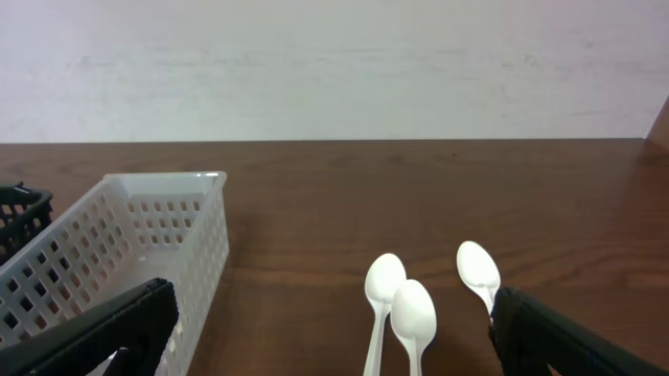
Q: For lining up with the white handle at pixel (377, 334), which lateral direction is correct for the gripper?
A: Right
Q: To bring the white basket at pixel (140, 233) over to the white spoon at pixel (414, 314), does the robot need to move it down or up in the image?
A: Down
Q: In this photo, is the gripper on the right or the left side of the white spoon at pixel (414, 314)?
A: Left
